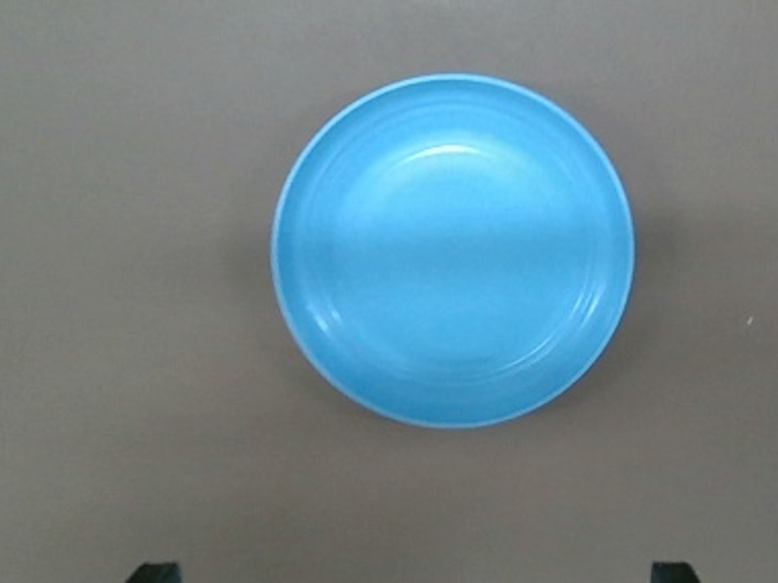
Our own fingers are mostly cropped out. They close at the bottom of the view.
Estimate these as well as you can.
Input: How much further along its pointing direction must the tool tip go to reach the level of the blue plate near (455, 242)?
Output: Approx. 29 cm.
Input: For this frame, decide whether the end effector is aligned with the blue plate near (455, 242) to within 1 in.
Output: No.
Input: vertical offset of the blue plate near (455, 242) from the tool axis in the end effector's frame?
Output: 6 cm up.
